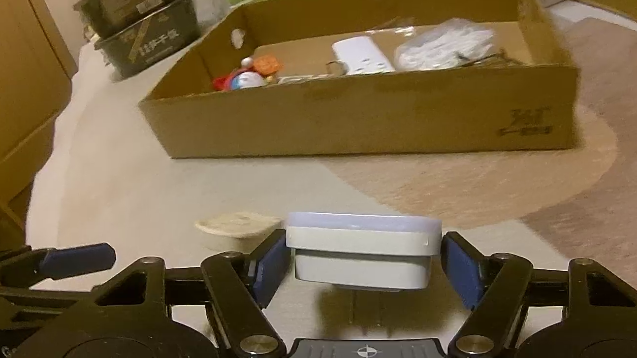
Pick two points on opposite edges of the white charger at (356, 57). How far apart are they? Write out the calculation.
Real span ≈ 4.2 cm
Edge pixels: (337, 61), (382, 52)
Span in the image = √((382 − 337)² + (61 − 52)²) = 46 px
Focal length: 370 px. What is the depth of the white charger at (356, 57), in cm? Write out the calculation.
Depth = focal length × real span ÷ span in the image = 370 × 4.2 ÷ 46 = 33.8 cm
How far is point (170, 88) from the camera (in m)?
0.303
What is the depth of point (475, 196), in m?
0.212
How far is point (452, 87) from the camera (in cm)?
20.6
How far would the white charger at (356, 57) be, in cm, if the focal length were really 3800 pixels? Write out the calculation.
Depth = focal length × real span ÷ span in the image = 3800 × 4.2 ÷ 46 = 347.0 cm
